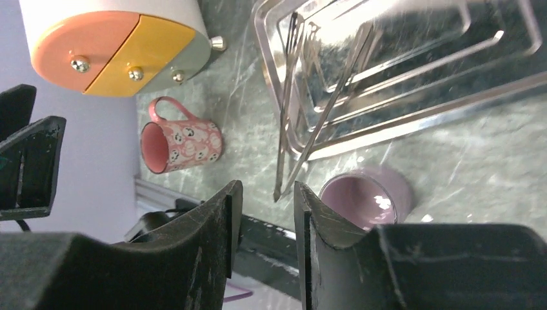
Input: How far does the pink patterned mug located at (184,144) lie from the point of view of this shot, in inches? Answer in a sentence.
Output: The z-distance from the camera to the pink patterned mug located at (184,144) is 18.1in.
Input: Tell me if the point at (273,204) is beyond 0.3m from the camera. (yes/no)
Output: yes
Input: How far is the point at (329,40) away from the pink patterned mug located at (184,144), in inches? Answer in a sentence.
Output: Between the point at (329,40) and the pink patterned mug located at (184,144), the distance is 10.9in.
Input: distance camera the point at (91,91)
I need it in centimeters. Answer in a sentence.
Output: Relative to the camera, the point at (91,91) sits at a depth of 46.1cm.
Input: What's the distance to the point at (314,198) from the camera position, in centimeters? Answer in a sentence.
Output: The range from the camera to the point at (314,198) is 11.4cm.
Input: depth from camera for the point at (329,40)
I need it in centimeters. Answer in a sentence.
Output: Seen from the camera, the point at (329,40) lies at a depth of 37.9cm.
